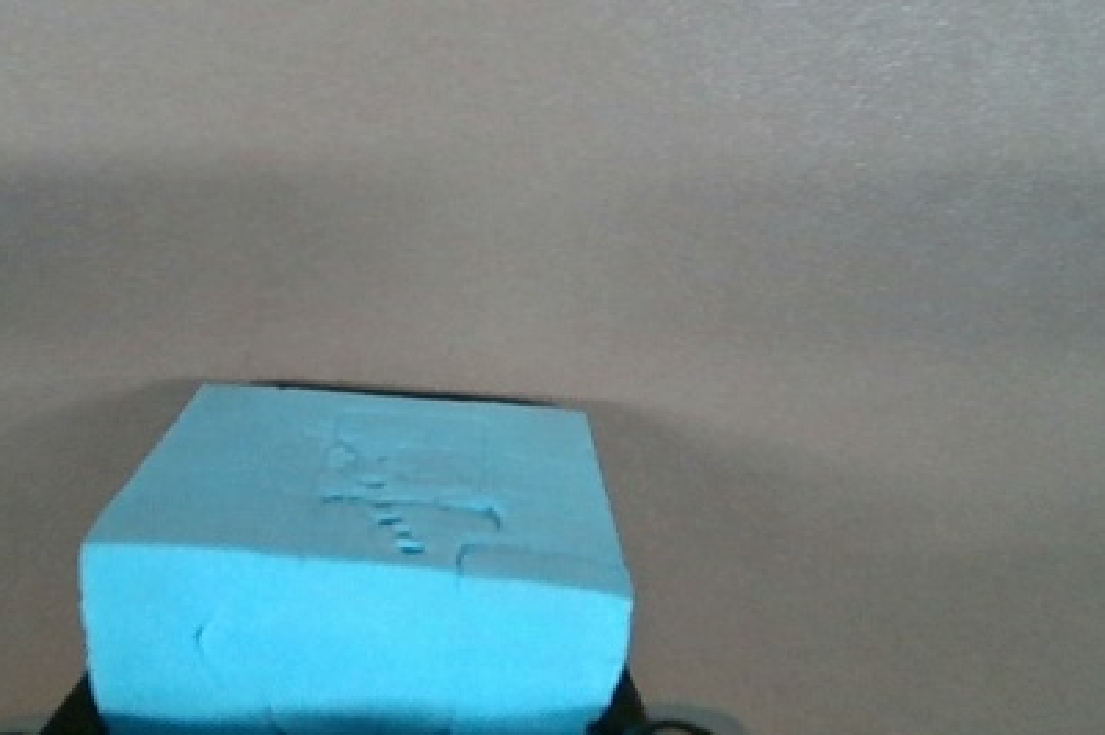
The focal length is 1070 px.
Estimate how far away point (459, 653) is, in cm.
11.7
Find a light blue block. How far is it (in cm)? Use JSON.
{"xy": [360, 598], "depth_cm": 11.5}
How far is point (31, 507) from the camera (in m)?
0.187
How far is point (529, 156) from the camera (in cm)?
17.6
